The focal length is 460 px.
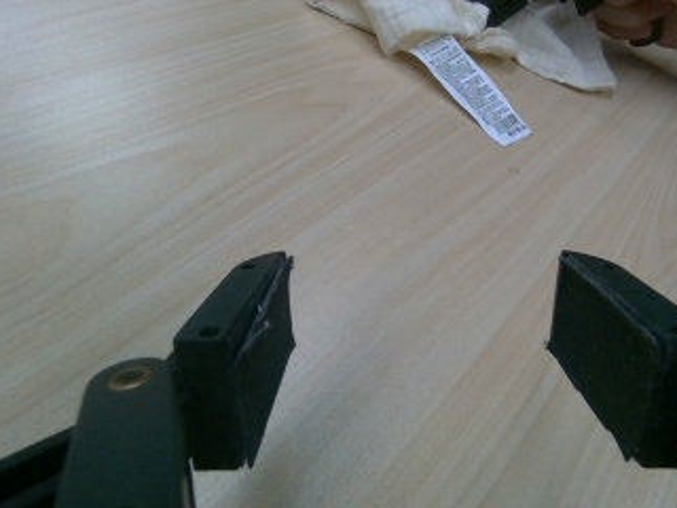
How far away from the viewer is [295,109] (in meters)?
0.233

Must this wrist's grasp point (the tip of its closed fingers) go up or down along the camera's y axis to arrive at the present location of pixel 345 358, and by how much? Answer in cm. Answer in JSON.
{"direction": "down", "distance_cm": 2.8}

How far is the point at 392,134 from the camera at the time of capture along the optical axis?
23.3 centimetres

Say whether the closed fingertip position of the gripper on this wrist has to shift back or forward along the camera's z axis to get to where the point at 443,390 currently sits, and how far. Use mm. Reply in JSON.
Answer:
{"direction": "forward", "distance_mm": 43}

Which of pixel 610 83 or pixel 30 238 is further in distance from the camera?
pixel 610 83

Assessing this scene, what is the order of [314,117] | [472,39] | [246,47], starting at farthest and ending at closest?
[472,39], [246,47], [314,117]

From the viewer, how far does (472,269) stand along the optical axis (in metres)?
0.188

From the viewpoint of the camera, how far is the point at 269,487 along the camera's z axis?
0.131 meters

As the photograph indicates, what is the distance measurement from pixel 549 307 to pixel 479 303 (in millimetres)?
31

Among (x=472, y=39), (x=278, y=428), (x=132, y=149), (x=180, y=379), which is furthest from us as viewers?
(x=472, y=39)

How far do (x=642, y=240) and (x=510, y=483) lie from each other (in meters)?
0.146

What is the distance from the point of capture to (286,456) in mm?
137

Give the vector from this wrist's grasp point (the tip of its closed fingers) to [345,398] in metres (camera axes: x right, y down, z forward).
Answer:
(-0.017, 0.039, 0.037)

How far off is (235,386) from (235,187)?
0.137 m

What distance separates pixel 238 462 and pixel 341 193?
0.471 feet

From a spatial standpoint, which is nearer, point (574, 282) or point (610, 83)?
point (574, 282)

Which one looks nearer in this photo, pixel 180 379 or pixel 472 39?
pixel 180 379

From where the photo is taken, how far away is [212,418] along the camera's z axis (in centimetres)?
7.1

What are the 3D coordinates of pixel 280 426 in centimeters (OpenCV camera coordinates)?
(-1.7, 5.2, 14.1)

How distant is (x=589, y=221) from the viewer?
0.713 ft

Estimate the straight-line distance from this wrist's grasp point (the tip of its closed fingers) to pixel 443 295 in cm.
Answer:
7.0

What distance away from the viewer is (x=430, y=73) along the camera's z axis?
0.275 m

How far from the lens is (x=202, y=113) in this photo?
220mm

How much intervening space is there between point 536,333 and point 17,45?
267 mm

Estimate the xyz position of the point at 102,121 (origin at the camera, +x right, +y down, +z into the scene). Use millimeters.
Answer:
(-101, -57, 207)

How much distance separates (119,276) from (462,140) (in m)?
0.174

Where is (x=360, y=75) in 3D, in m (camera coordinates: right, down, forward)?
(0.013, -0.102, 0.261)
